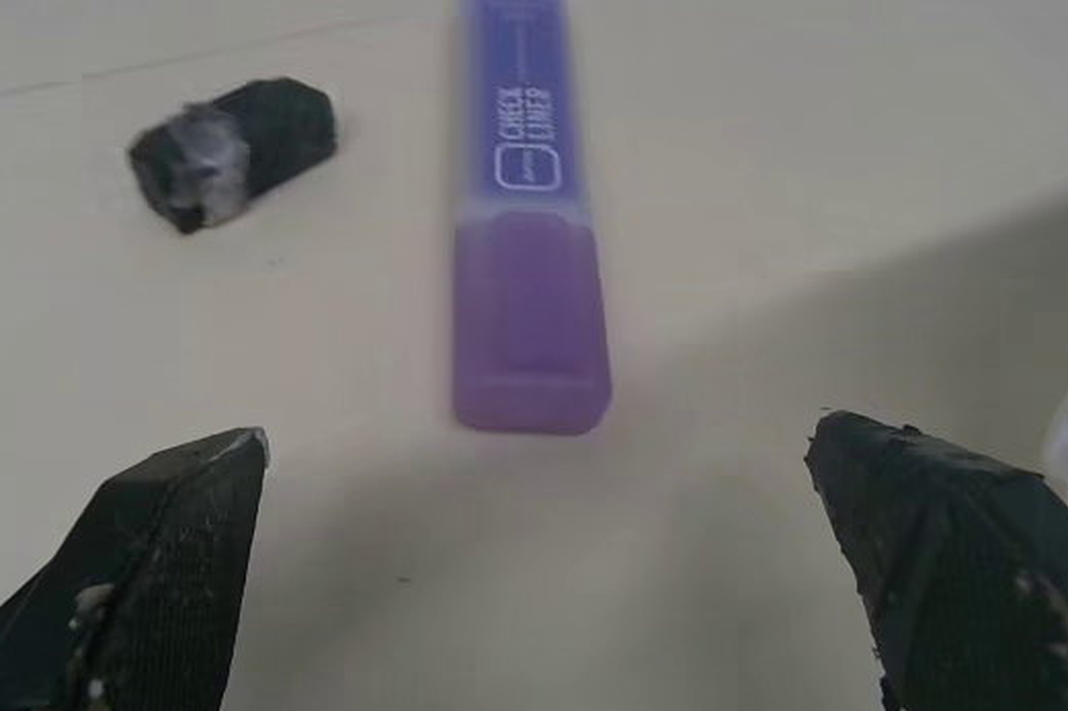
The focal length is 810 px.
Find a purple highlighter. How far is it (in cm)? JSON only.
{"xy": [527, 294], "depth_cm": 13.6}
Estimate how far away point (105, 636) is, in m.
0.062
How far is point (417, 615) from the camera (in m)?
0.119
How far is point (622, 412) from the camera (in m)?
0.141
